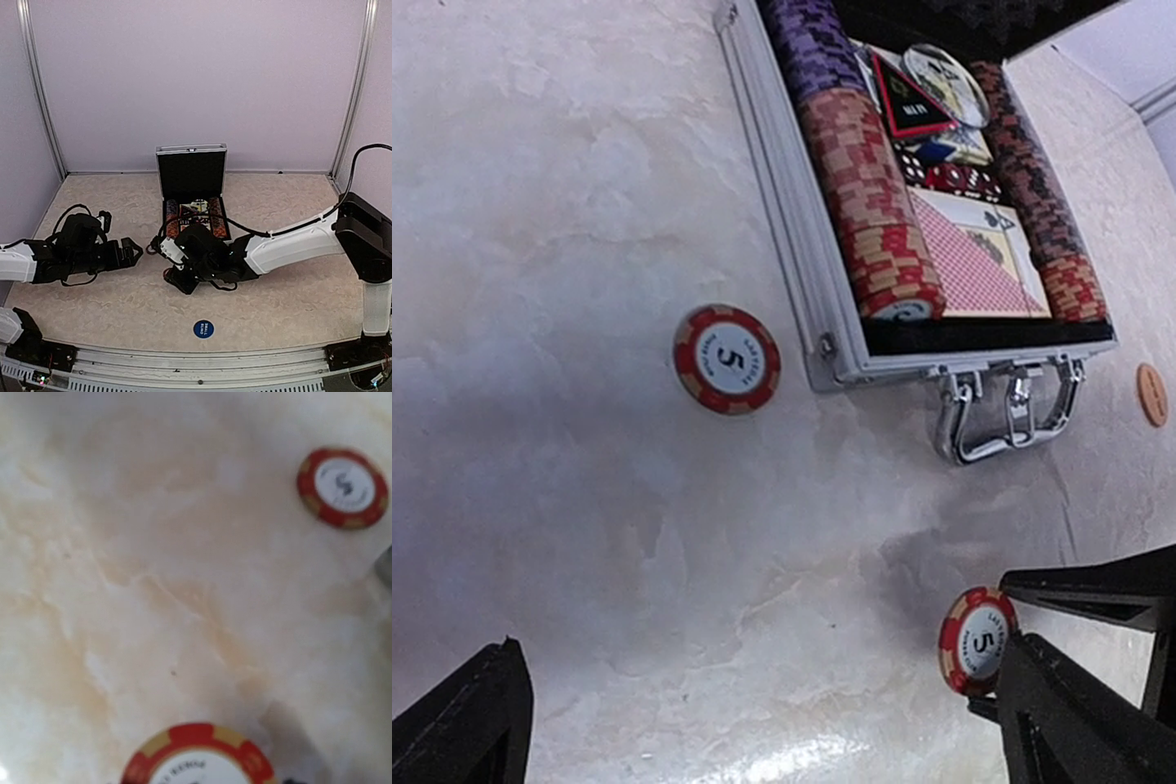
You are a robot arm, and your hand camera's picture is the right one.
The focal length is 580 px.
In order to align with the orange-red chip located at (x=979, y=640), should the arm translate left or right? Right.
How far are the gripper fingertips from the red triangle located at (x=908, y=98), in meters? Approximately 0.260m.
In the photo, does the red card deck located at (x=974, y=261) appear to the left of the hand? No.
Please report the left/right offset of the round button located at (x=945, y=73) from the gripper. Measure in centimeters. 10.8cm to the right.
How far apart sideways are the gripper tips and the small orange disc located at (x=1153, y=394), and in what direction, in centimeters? 30.1cm to the right.
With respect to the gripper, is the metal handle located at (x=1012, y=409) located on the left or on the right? Right.
